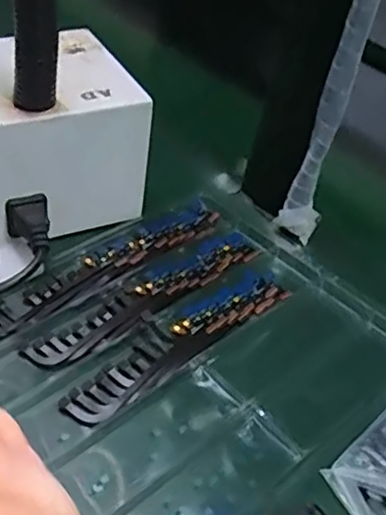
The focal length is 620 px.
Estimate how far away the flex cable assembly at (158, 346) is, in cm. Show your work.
Edges: (63, 415), (269, 277)
True size ~ 16.0 cm
Size in the image = sqrt((269 - 63)**2 + (415 - 277)**2) = 248 px
Depth = focal length * true size / size in the image = 620 * 16.0 / 248 = 40.0 cm
